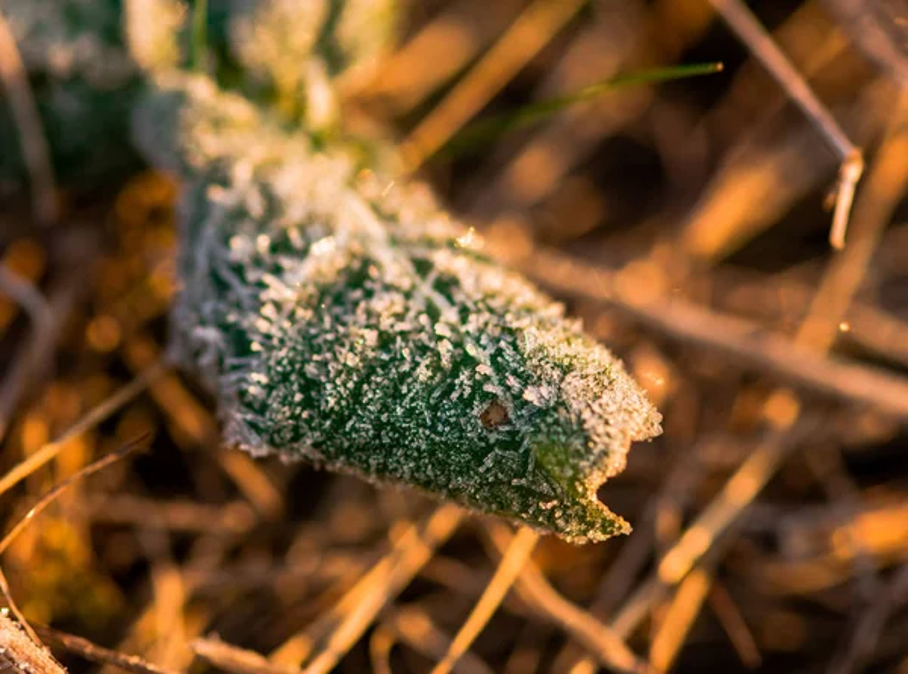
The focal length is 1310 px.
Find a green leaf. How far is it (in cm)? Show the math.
Location: (560, 103)
Opposite edges: (439, 152), (721, 64)
Span in the image = √((721 - 439)² + (152 - 64)²) = 295 px
Physical span ≈ 2.2 cm
Distance from the camera = focal length · physical span / span in the image = 1310 · 2.2 / 295 = 9.8 cm
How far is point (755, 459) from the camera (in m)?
0.107
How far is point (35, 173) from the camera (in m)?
0.102
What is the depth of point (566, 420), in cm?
7.0
